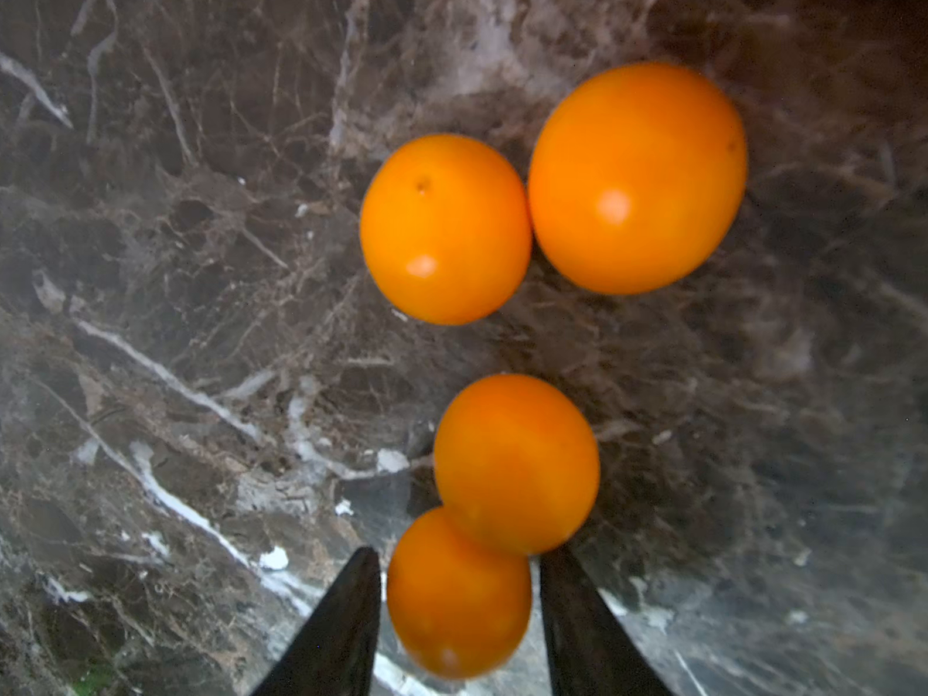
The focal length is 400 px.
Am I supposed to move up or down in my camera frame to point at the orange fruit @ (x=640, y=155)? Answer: up
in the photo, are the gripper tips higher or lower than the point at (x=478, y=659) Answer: higher
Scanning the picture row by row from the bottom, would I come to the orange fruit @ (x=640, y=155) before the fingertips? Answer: no
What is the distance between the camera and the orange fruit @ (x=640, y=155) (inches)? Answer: 2.2 inches
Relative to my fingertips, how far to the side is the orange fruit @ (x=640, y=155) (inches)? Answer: right: 1.0 inches
